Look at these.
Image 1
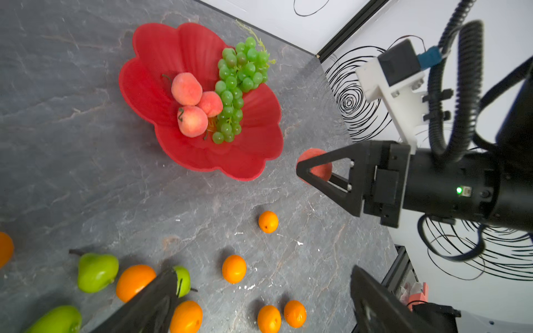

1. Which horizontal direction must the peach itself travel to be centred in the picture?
Right.
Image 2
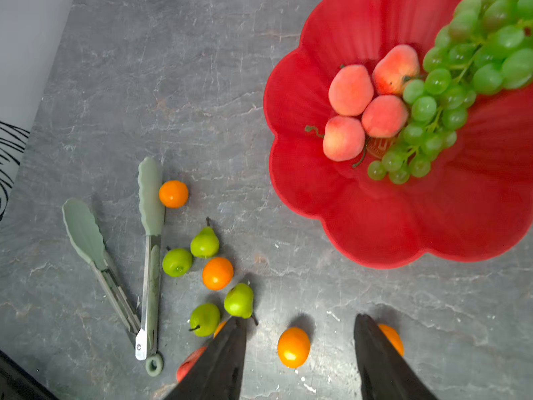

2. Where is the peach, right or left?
Right.
